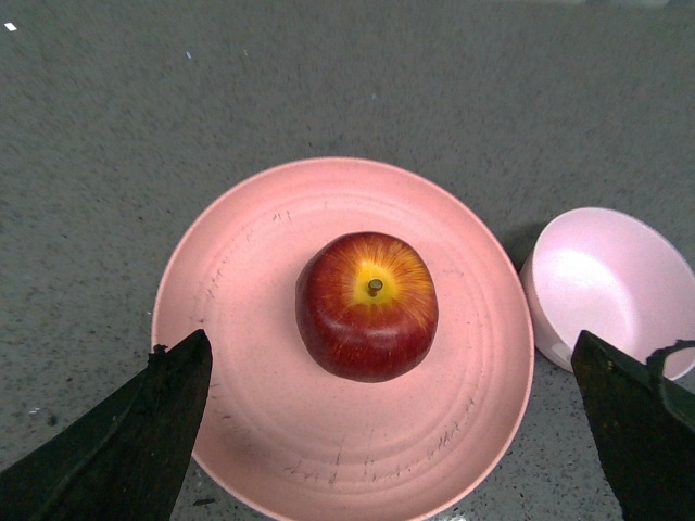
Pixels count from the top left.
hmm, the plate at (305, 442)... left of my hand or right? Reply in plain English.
For alignment with the plate at (305, 442), the direction of travel is left.
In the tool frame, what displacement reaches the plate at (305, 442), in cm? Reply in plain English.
Measured from the fingertips in the gripper's own frame, the plate at (305, 442) lies 3.3 cm to the left, 14.0 cm down and 8.2 cm forward.
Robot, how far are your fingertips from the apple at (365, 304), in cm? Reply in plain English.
The distance separating the apple at (365, 304) from the fingertips is 10.7 cm.
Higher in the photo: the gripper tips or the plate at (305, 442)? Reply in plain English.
The gripper tips are higher in the photo.
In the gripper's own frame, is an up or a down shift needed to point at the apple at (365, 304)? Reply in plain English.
In gripper coordinates, pointing straight at the apple at (365, 304) requires the gripper to move down.
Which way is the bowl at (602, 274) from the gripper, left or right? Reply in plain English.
Aligning the TCP with the bowl at (602, 274) requires a shift to the right.
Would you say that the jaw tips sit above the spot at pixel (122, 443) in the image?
Yes.
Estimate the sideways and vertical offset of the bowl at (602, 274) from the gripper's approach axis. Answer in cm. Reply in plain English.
In the tool frame, pointing the fingers straight at the bowl at (602, 274) calls for a shift of 18.2 cm to the right and 9.9 cm down.
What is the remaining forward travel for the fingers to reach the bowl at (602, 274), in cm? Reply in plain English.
Depth-wise, along the approach, the bowl at (602, 274) lies in front of the fingers by 19.8 cm.
